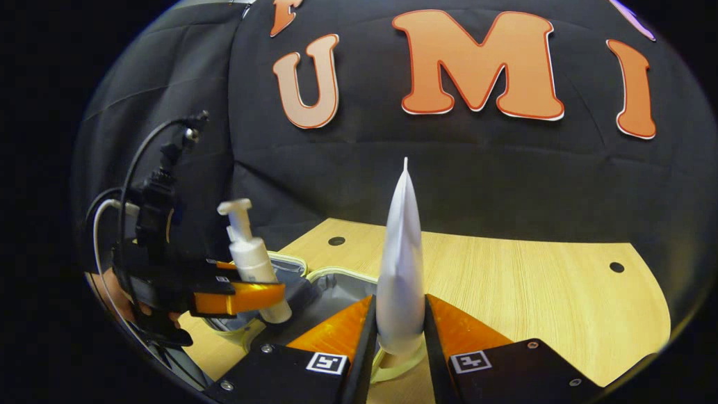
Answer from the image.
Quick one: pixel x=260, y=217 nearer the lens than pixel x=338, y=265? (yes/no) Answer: No
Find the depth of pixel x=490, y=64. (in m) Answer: 0.328m
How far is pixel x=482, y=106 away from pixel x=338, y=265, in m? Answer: 0.550m
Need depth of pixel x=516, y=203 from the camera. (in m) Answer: 0.476m
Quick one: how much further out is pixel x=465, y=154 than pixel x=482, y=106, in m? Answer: 0.091m
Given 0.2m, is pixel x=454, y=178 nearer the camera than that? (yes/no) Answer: No
